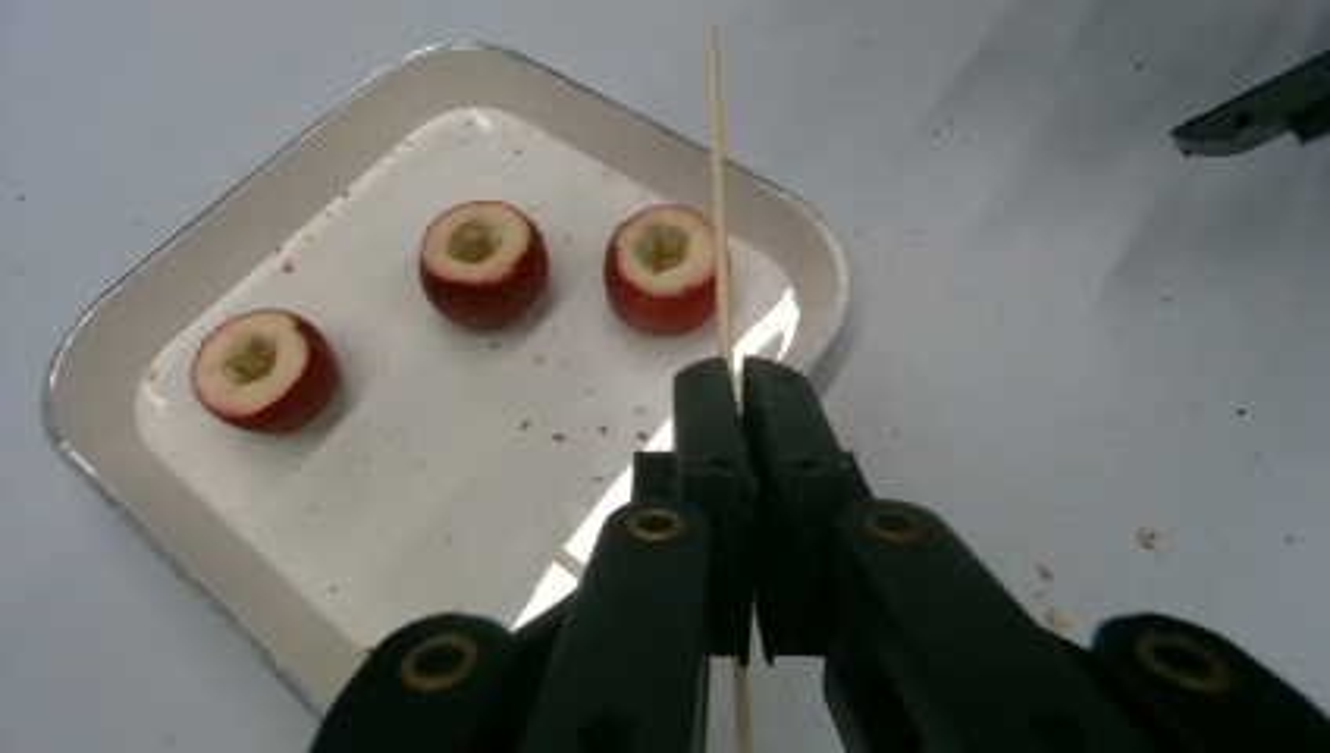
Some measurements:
Which way in the image, up or down, should the robot move the fruit chunk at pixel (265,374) to put it at the shallow white tray at pixel (384,519)? Format: JSON
=> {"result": "down"}
Does the shallow white tray at pixel (384,519) have to move left or right to be centred horizontally in the picture? Format: JSON
=> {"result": "right"}
Estimate the width of the fruit chunk: is it above 2 inches? Format: JSON
=> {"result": false}
Which way, right or left, should the fruit chunk be shifted to be centred horizontally in the image? Format: JSON
=> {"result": "right"}
